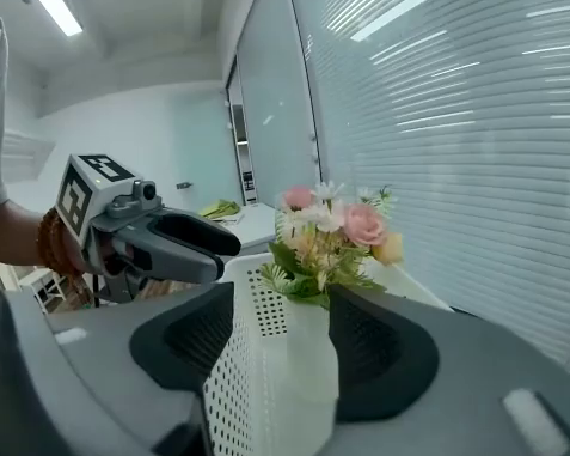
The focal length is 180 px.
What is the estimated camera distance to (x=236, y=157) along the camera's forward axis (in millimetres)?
2555

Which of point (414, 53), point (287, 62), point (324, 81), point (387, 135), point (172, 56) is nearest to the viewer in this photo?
point (414, 53)

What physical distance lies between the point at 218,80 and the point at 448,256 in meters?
3.197

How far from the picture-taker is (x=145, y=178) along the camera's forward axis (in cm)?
214.4

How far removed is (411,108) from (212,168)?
262.7cm

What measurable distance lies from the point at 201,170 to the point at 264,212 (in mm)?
1672

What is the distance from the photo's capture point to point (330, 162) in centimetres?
68.5

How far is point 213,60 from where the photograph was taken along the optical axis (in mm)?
1955

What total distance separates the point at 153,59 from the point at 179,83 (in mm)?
652

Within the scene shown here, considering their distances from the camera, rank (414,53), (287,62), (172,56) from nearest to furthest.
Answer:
1. (414,53)
2. (287,62)
3. (172,56)

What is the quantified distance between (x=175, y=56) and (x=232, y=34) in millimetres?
1317

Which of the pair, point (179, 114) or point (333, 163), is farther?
point (179, 114)

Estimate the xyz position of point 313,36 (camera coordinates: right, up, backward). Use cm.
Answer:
(11.9, 77.0, -48.6)

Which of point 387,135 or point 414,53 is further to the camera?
point 387,135

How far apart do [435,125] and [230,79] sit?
2.678 meters

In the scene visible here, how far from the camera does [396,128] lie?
0.397m

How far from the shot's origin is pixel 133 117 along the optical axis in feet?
5.959

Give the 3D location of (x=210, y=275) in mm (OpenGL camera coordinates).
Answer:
(-64, -43, -152)

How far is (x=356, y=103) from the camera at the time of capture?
475 millimetres

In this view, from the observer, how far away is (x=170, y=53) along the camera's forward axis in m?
1.686

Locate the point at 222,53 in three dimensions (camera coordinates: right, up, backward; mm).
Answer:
(-884, 2370, -1723)

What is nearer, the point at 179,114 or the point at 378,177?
the point at 378,177

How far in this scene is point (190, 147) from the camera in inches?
89.12
